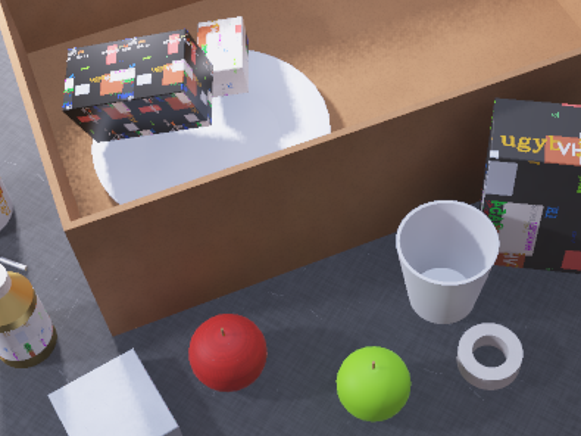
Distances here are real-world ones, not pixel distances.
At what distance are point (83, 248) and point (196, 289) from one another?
0.138 m

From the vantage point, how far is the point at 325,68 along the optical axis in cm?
108.8

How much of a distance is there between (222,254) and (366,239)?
15.2 centimetres

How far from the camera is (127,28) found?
1147mm

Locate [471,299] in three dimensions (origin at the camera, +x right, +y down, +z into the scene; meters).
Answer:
(0.160, 0.072, 0.859)

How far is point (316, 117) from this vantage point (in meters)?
1.029

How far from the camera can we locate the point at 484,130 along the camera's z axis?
88.1 centimetres

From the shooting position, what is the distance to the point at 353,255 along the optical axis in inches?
37.20

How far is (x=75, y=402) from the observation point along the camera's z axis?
2.785 ft

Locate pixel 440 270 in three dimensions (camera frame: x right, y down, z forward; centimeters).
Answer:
(14.2, 5.0, 92.3)

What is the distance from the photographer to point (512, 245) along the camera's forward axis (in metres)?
0.894

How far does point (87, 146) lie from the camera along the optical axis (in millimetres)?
1046
